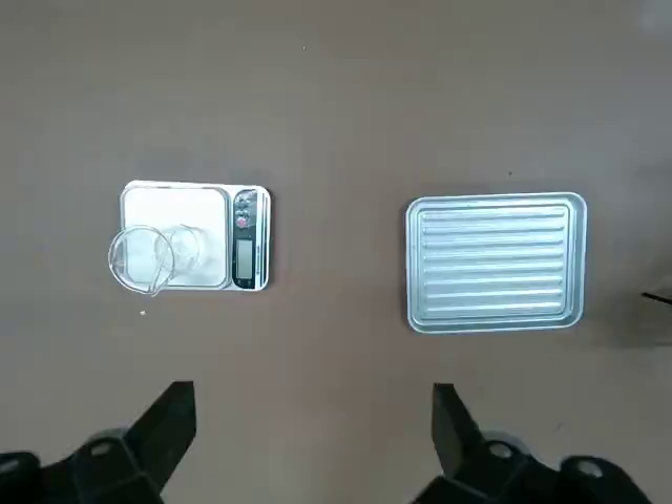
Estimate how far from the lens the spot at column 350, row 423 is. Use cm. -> approx. 62.4 centimetres
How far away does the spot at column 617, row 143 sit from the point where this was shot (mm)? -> approx. 571 millimetres
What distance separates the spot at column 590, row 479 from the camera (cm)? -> approx. 8.5 centimetres
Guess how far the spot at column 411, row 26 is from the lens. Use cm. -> approx. 55.0 centimetres
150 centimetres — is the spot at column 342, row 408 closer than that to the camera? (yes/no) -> yes
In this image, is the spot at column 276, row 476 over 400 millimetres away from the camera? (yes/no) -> yes
